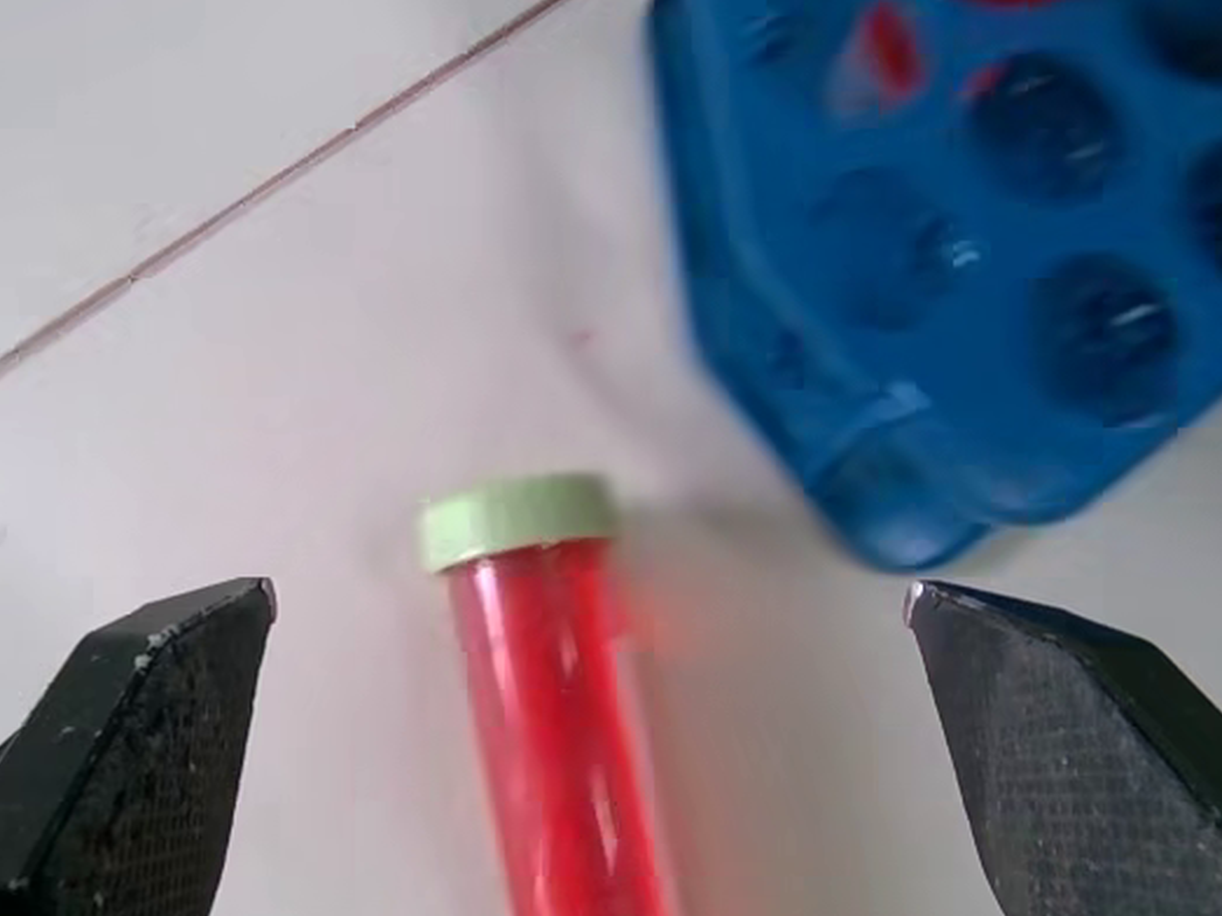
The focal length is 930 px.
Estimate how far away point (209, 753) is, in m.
0.08
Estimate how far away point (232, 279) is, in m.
0.20
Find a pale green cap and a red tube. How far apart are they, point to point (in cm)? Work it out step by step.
Pale green cap: at (512, 515), depth ≈ 16.0 cm
Red tube: at (533, 608), depth ≈ 16.1 cm
Difference in the image plane ≈ 1.7 cm
Depth difference = 16.1 − 16.0 = 0.1 cm
Straight-line distance = √(difference in the image plane² + depth difference²) = √(1.7² + 0.1²) = 1.7 cm
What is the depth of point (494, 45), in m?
0.20
